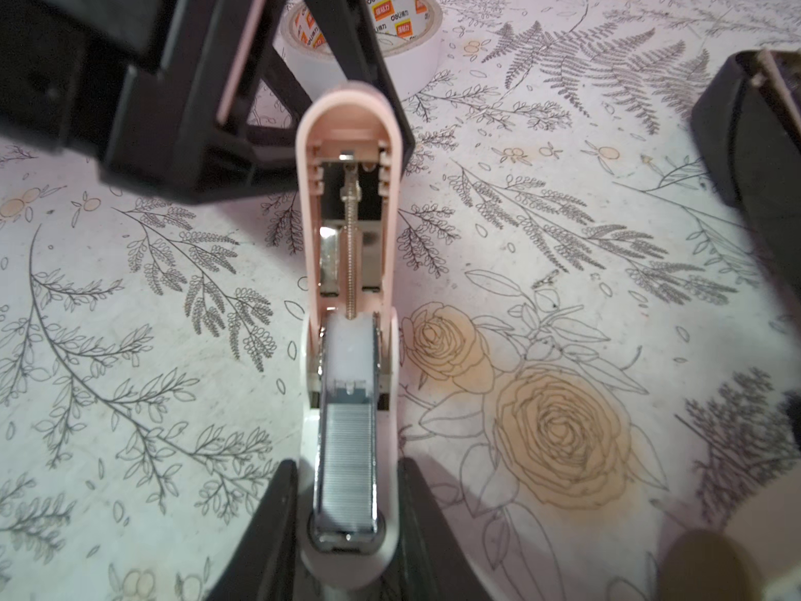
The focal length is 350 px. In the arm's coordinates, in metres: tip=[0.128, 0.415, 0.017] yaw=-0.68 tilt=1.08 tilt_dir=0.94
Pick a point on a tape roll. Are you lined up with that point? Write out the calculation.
Tape roll: at (404, 12)
Spot straight below the gripper: (345, 480)
Error right in the image ≈ 0.038 m
Error up in the image ≈ 0.242 m
Image right, in the arm's axes = (cos(yaw), sin(yaw)) = (cos(-0.68), sin(-0.68)) = (0.778, -0.629)
Image up, in the arm's axes = (-sin(yaw), cos(yaw)) = (0.629, 0.778)
Move = error right × image right + error up × image up = 0.038 × (0.778, -0.629) + 0.242 × (0.629, 0.778) = (0.182, 0.164) m
New position = tip + move = (0.128, 0.415) + (0.182, 0.164) = (0.310, 0.579) m
Length of the move = √(0.182² + 0.164²) = 0.245 m
Lined up (within 0.02 m)? 0.245 ≥ 0.02, so no
